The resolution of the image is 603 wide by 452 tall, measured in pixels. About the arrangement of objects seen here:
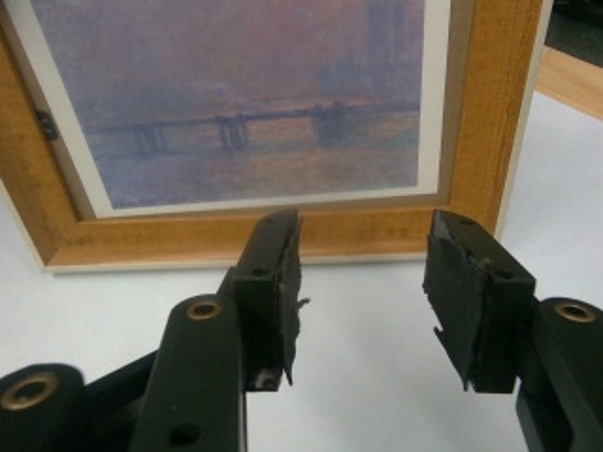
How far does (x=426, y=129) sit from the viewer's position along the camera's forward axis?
0.604ft

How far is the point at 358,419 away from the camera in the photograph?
0.599 ft

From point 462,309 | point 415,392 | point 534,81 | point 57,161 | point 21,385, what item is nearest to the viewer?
point 21,385

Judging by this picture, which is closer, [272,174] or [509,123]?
[509,123]

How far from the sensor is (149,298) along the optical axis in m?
0.226

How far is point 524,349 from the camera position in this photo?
0.071 m

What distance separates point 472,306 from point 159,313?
0.596ft

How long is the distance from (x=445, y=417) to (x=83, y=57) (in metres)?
0.223

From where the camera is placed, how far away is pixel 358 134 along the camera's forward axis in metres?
0.189

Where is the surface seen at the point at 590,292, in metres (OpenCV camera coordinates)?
(0.153, 0.035, 0.208)

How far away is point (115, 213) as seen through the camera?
0.726 ft

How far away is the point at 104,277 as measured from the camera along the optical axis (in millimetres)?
236

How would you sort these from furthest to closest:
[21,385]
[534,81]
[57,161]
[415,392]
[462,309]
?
[57,161]
[415,392]
[534,81]
[462,309]
[21,385]

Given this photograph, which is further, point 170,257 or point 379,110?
point 170,257

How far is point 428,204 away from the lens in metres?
0.205

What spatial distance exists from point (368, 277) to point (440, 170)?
69 mm

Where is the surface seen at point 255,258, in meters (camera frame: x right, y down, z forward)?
(-0.009, 0.007, 0.083)

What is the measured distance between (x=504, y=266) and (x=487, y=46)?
4.87 inches

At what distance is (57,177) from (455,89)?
19.4 cm

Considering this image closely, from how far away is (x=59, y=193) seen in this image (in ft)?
0.703

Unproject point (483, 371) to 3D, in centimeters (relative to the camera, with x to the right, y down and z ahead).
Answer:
(3.5, 2.8, 7.7)

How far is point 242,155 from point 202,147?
0.019 meters

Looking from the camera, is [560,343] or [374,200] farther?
[374,200]
